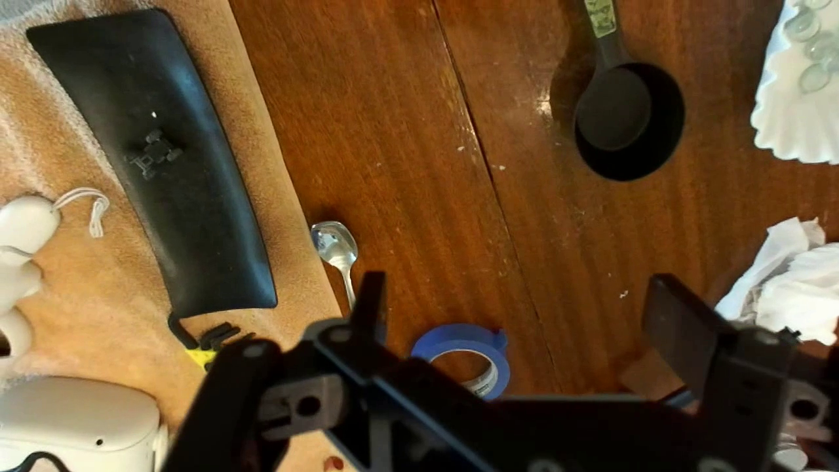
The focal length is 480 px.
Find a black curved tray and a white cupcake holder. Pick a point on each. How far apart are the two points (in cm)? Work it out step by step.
Black curved tray: pixel (164, 164), depth ≈ 39.4 cm
White cupcake holder: pixel (796, 124), depth ≈ 36.4 cm
Offset in the image plane ≈ 49.5 cm
Depth offset = 39.4 − 36.4 = 3.0 cm
Total distance = √(offset in the image plane² + depth offset²) = √(49.5² + 3.0²) = 49.6 cm
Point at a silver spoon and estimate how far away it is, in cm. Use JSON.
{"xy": [335, 245], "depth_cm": 43.8}
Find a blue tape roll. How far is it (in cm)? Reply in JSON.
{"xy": [459, 337], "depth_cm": 49.8}
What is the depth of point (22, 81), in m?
0.368
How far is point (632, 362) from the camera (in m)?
0.546
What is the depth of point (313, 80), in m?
0.379
